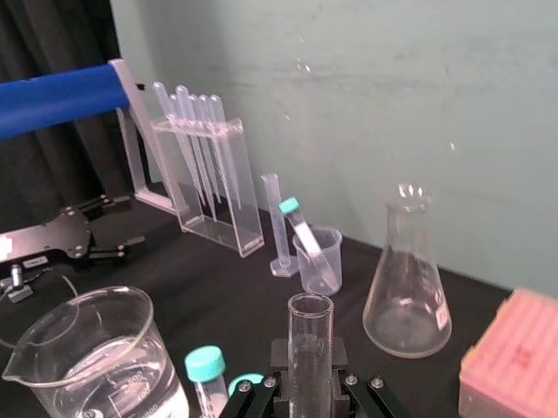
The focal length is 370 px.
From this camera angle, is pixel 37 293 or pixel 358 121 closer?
pixel 37 293

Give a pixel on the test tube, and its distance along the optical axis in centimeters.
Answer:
[311, 327], 14.1 centimeters

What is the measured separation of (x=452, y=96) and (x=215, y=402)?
1.921 feet

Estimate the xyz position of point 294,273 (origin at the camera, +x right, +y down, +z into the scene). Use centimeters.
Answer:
(2.0, 8.5, 48.1)

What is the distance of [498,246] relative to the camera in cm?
64.7

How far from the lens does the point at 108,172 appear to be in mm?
932

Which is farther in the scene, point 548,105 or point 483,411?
point 548,105

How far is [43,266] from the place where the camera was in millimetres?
396

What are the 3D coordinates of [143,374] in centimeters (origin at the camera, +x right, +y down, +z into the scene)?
(-9.4, 11.5, 25.4)

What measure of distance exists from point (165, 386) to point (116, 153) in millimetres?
773

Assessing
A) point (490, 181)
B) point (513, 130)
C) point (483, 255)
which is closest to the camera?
point (513, 130)

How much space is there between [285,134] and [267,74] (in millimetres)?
148

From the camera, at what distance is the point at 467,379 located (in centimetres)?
25.7

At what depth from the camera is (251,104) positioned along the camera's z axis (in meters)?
0.98

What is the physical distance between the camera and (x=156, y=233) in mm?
638

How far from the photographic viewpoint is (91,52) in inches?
34.03

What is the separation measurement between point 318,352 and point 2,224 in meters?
1.20

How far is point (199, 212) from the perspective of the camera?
2.129 ft
